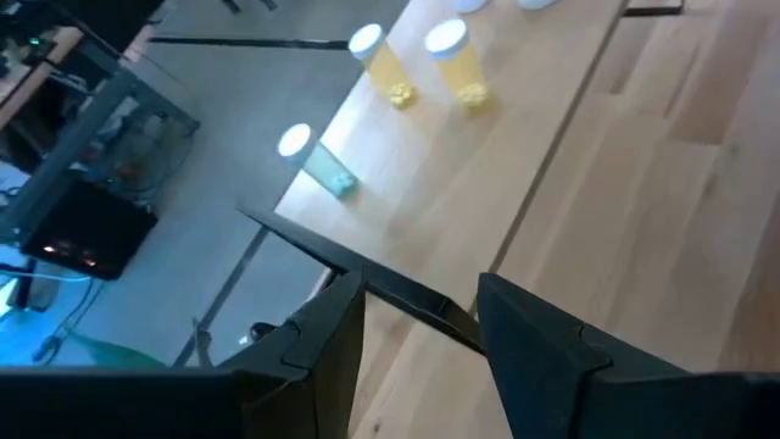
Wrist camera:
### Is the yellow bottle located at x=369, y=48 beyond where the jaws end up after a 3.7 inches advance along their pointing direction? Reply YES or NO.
YES

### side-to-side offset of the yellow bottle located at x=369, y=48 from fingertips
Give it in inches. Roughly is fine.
Left by 1 inch

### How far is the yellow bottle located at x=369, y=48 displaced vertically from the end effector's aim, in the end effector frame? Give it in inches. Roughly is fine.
Up by 3 inches

